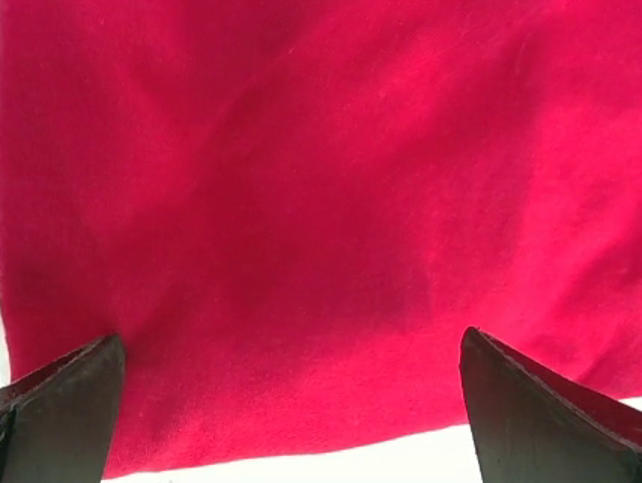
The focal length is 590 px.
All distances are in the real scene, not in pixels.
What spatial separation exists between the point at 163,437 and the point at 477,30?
134 millimetres

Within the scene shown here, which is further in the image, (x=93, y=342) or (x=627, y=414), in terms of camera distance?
(x=93, y=342)

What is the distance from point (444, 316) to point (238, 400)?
6.5cm

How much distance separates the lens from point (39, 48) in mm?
119

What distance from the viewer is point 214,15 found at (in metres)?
0.129

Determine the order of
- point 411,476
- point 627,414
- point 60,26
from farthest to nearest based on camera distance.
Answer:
point 411,476
point 60,26
point 627,414

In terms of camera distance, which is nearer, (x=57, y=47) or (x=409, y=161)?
(x=57, y=47)

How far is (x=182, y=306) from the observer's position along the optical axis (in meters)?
0.151

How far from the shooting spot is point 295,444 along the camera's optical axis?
180 millimetres

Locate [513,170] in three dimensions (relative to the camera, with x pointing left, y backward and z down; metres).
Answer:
(-0.053, -0.166, -0.019)

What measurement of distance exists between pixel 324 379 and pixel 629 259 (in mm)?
104

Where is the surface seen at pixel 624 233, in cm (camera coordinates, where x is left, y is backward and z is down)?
(-9.4, -18.6, -0.2)

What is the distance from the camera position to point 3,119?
0.400 ft

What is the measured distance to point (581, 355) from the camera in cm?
20.0

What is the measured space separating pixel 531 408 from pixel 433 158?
0.074 meters

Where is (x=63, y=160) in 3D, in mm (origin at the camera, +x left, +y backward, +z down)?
(56, -128, -18)

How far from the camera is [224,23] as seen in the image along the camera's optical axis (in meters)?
0.130

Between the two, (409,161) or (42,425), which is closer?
(42,425)

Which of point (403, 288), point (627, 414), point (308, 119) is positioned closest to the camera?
point (627, 414)

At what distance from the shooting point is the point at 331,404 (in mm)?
174

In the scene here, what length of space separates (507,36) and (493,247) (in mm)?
57

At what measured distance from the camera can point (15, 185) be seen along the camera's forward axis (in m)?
0.127

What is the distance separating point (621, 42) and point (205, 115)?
11.0 cm
